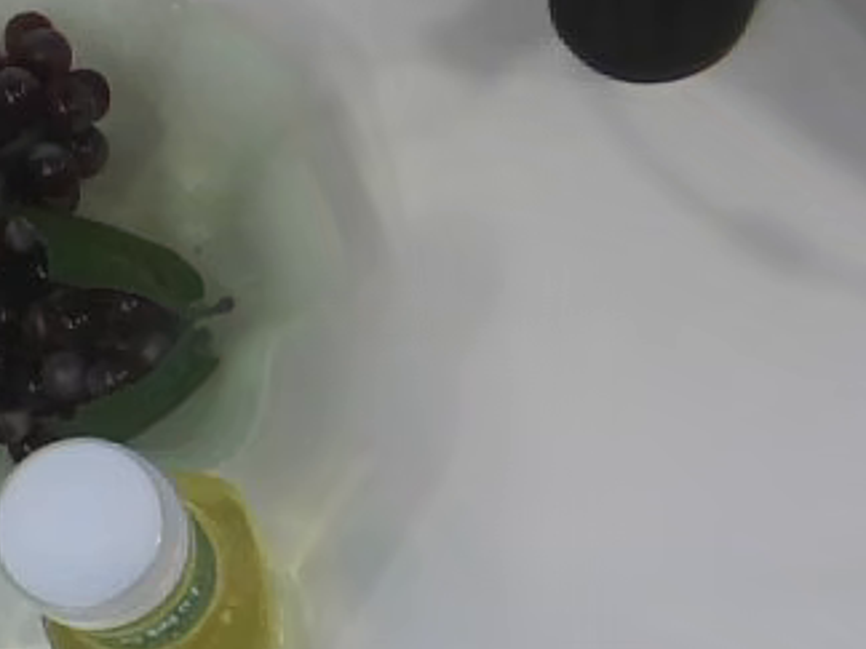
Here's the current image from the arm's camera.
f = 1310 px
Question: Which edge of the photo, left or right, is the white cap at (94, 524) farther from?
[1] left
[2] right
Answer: [2] right

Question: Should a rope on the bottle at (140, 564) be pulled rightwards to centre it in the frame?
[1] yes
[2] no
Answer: [1] yes

